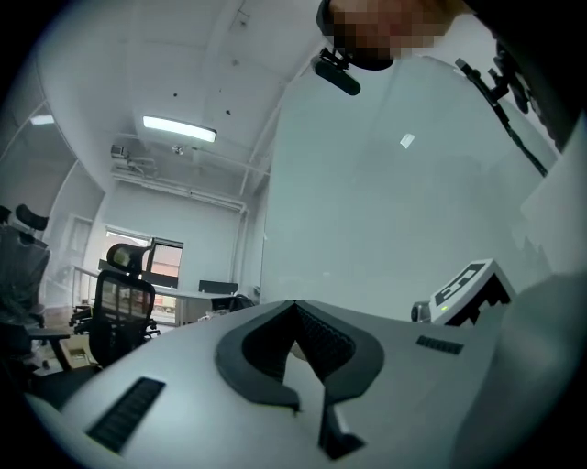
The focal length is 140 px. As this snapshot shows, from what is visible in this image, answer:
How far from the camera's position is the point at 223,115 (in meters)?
1.869

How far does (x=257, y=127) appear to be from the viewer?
2.166 meters

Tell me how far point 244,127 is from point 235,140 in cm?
36.5

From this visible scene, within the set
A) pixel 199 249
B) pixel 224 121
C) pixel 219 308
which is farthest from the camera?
pixel 199 249

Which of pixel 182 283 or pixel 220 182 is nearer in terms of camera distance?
pixel 182 283

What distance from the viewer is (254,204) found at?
3706mm

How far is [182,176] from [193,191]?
2.260 ft

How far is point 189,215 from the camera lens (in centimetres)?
277.6

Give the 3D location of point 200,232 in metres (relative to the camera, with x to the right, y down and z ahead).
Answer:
(-2.146, -0.056, 2.831)

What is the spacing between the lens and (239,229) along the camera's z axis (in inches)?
130.74

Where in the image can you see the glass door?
(386, 219)

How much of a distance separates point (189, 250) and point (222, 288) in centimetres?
110.4

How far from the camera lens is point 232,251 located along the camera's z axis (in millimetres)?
3087

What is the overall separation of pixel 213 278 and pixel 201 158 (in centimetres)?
281.2

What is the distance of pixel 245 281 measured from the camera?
3023 mm

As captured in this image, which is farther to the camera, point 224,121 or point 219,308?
point 224,121

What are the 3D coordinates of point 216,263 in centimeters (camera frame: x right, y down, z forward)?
(-172.6, 64.5, 284.0)

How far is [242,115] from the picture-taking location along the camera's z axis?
1920 mm
